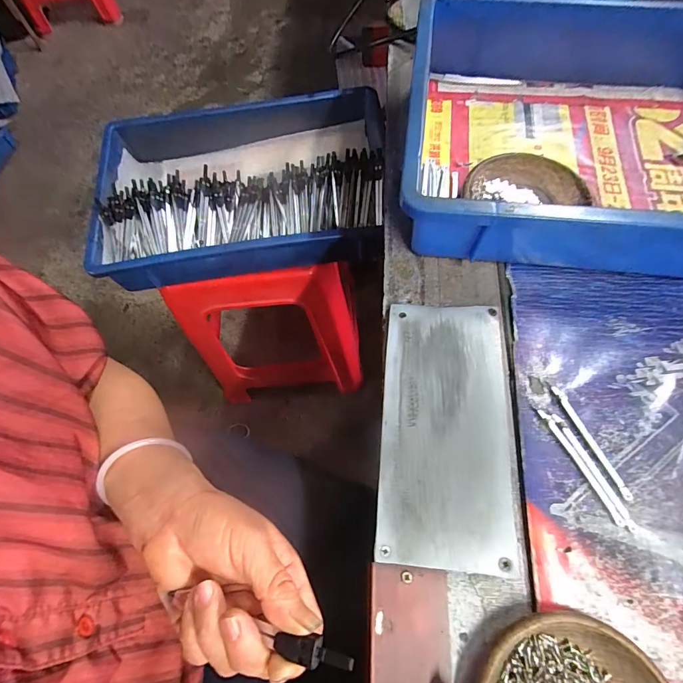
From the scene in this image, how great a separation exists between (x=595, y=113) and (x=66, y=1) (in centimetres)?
199.2

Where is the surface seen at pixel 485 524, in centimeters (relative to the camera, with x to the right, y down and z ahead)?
(9.9, 12.6, 24.8)

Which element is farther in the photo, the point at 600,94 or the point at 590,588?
the point at 600,94

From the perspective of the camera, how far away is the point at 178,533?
8.80 inches

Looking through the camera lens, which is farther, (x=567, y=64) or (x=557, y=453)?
(x=567, y=64)

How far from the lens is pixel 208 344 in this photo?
2.247 feet

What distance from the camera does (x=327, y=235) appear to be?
1.589 ft

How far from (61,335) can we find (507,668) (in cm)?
37.4

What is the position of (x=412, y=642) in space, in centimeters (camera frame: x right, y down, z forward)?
(4.5, 19.2, 22.8)

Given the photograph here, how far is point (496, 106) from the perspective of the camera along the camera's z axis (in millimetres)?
418

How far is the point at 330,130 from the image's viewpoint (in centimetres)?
63.2

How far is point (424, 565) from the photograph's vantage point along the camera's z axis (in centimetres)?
24.0

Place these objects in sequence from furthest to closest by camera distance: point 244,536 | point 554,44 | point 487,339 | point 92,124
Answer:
point 92,124 → point 554,44 → point 487,339 → point 244,536

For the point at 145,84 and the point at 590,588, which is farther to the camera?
the point at 145,84

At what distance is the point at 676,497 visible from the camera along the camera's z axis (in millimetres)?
256

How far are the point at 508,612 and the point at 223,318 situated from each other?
94.3cm

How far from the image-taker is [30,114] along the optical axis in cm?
134.9

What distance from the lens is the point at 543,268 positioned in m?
0.34

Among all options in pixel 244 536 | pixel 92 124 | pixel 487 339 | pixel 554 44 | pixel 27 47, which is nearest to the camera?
pixel 244 536

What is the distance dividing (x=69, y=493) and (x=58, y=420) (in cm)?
5.4

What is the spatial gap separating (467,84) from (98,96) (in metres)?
1.58

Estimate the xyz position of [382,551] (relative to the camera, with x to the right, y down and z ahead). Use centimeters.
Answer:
(2.8, 14.2, 24.4)

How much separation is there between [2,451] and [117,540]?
0.12 m
